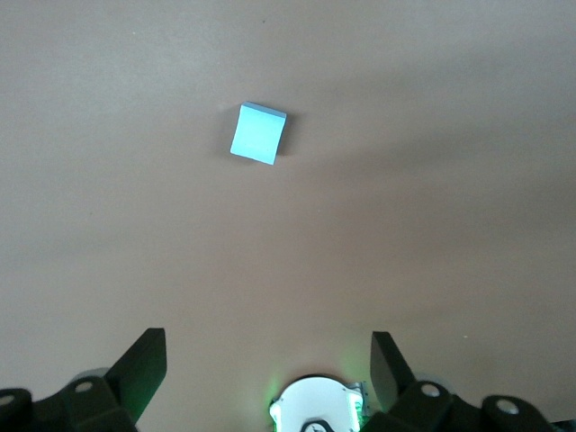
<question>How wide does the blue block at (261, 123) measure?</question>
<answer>approximately 5.5 cm</answer>
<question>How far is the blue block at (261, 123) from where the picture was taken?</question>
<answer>approximately 43.6 cm</answer>
